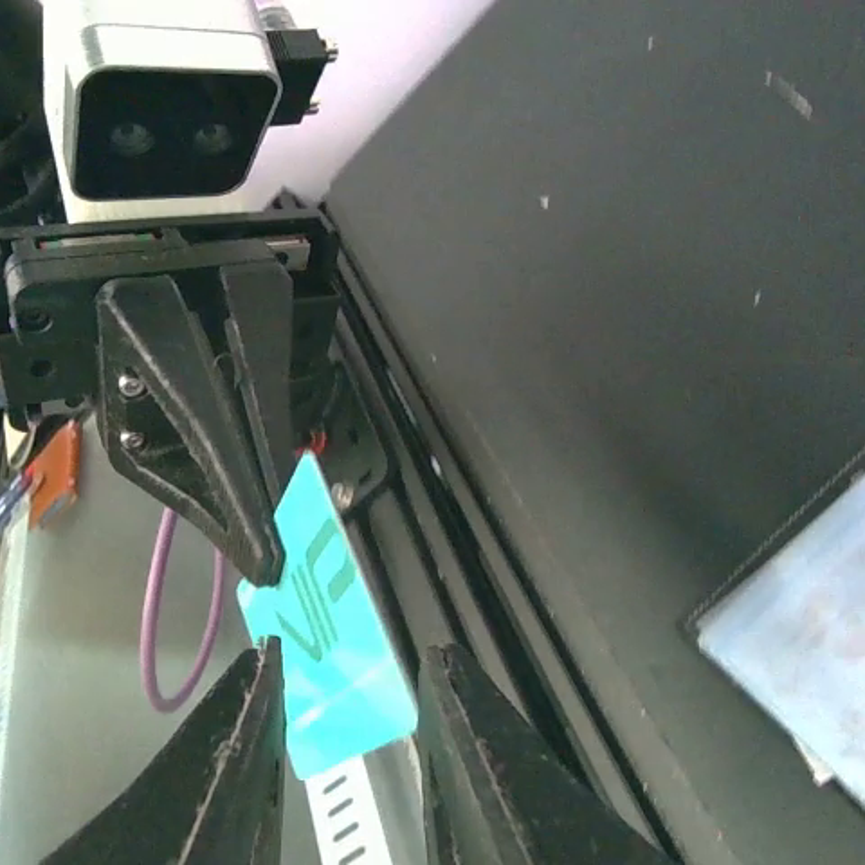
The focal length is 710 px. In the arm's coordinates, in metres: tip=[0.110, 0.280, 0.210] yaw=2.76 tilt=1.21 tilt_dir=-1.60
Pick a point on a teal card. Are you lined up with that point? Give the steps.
Teal card: at (348, 689)
Where the gripper would land if lowered vertically: (789, 826)
Gap right in the image ~ -0.024 m
Gap up in the image ~ 0.010 m
Image right, in the arm's axes = (cos(yaw), sin(yaw)) = (cos(2.76), sin(2.76)) = (-0.928, 0.372)
Image up, in the arm's axes = (-sin(yaw), cos(yaw)) = (-0.372, -0.928)
Move = gap right * image right + gap up * image up = -0.024 * (-0.928, 0.372) + 0.010 * (-0.372, -0.928) = (0.019, -0.018) m
Target = tip + move = (0.110, 0.280) + (0.019, -0.018) = (0.129, 0.262) m
Length of the move = sqrt(0.019**2 + (-0.018)**2) = 0.026 m
Lined up (within 0.02 m)? 0.026 >= 0.02, so no
